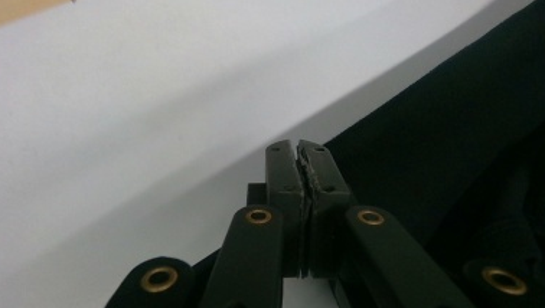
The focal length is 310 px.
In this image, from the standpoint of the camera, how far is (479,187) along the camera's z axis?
0.599 ft

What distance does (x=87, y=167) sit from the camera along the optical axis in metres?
0.170

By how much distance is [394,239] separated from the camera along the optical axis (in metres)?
0.065

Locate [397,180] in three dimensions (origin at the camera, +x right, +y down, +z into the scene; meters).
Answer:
(0.069, 0.015, 0.174)

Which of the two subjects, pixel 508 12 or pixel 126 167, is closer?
pixel 126 167

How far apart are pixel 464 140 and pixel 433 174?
34 millimetres

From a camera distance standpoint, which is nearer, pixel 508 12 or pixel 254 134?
pixel 254 134

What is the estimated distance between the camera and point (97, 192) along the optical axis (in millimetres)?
166

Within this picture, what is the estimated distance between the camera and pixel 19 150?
16.8cm

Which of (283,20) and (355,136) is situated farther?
(283,20)

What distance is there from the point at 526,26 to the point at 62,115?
317 mm

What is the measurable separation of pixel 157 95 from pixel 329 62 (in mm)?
117

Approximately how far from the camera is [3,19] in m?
0.222

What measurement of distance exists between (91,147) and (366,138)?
0.512 feet

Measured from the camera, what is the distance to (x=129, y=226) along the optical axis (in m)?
0.162

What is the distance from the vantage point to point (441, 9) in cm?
25.2

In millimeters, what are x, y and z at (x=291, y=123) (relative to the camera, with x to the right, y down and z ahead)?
(12, -19, 196)

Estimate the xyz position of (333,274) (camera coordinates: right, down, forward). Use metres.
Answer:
(0.016, 0.031, 0.082)

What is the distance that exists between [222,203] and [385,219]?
0.375 ft

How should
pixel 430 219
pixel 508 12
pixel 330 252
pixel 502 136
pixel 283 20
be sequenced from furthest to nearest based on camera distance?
pixel 508 12 > pixel 283 20 > pixel 502 136 > pixel 430 219 > pixel 330 252

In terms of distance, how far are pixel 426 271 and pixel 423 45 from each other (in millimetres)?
222

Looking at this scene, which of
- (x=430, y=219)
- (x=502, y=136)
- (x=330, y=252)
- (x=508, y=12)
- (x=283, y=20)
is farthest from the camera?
(x=508, y=12)

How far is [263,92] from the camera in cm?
20.1
